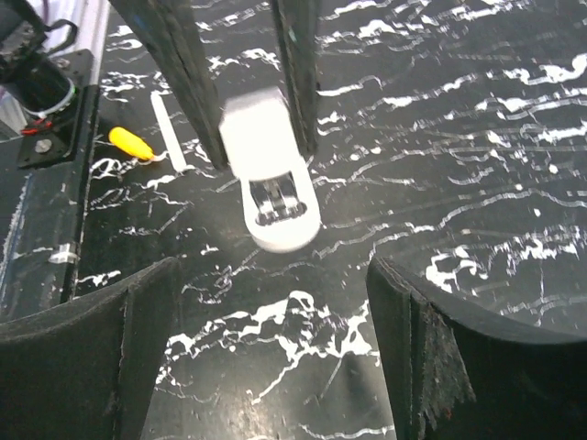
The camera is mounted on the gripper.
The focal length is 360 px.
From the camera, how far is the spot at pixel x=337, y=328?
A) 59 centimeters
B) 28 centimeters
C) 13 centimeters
B) 28 centimeters
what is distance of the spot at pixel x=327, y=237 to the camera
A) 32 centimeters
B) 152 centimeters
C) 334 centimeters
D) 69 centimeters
A) 32 centimeters
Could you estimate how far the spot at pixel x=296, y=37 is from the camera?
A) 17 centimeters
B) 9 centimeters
B) 9 centimeters
